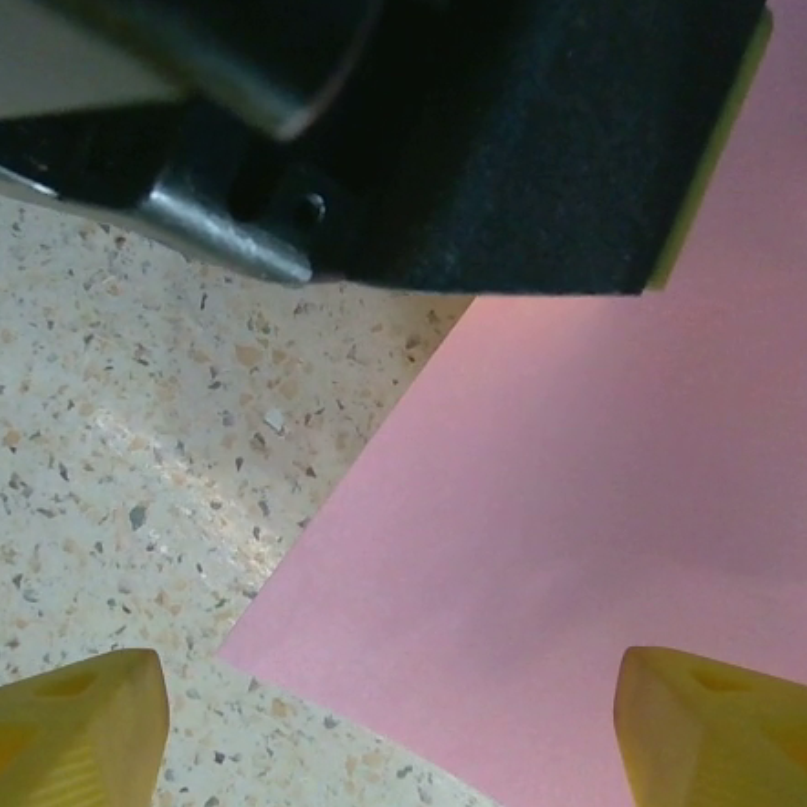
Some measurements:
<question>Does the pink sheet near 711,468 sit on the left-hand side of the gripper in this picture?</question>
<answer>no</answer>
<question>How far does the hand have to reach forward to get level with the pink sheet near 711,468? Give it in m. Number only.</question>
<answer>0.041</answer>
